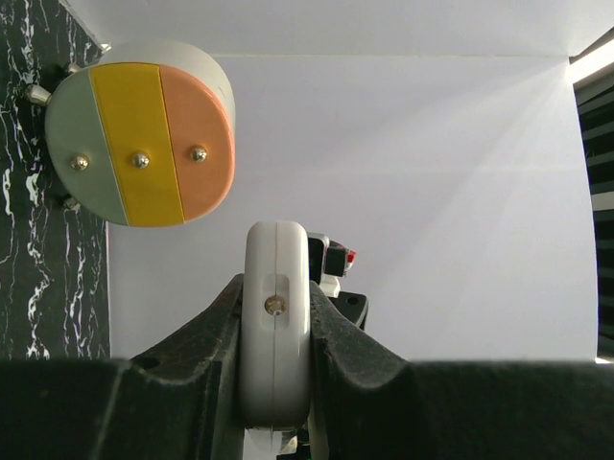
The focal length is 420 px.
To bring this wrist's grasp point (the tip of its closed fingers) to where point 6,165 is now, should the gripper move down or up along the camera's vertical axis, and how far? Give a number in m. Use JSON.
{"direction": "up", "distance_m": 0.093}

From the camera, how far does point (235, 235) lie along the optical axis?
0.82 m

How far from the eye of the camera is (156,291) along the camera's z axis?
0.80m

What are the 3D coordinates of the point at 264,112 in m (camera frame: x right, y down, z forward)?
(-0.088, -0.241, 0.850)

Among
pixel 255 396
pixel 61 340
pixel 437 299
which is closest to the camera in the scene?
pixel 255 396

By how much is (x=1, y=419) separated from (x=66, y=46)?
73.8 centimetres

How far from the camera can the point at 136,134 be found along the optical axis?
50.9 cm

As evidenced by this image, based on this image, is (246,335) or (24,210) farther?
(24,210)

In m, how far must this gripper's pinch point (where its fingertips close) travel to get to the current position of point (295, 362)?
0.05

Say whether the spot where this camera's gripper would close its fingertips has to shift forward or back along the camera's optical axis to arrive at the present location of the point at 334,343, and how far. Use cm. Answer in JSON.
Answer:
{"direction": "back", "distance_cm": 6.3}

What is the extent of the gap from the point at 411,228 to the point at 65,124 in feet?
2.05

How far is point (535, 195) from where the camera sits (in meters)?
0.86

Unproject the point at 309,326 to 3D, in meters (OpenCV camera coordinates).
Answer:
(0.000, 0.024, 0.105)

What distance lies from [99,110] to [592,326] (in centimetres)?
94.7

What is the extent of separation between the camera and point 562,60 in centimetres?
90.4

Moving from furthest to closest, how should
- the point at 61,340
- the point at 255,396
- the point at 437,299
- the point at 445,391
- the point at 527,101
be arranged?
the point at 527,101
the point at 437,299
the point at 61,340
the point at 255,396
the point at 445,391

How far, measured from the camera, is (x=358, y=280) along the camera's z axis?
0.83 meters

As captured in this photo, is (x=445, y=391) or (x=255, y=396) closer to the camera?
(x=445, y=391)

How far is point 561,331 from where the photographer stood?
83.7cm

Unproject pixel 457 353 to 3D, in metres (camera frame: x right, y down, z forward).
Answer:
(0.294, 0.242, 0.827)

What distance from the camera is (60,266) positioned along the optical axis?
566 millimetres

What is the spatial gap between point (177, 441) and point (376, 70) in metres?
0.91

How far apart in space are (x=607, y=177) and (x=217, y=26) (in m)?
2.34

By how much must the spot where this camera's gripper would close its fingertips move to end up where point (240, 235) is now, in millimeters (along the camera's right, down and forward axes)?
(-123, -8, 675)

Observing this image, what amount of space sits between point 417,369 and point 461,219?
33.99 inches

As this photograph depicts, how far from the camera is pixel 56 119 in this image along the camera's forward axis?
1.602ft
